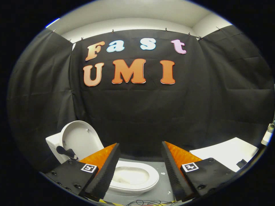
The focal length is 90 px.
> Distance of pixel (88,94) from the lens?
approx. 49.2 inches
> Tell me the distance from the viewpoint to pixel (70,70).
approx. 45.2 inches
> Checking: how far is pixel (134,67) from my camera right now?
approx. 43.2 inches
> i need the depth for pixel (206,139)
approx. 38.5 inches
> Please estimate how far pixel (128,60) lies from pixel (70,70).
approx. 40.4 inches
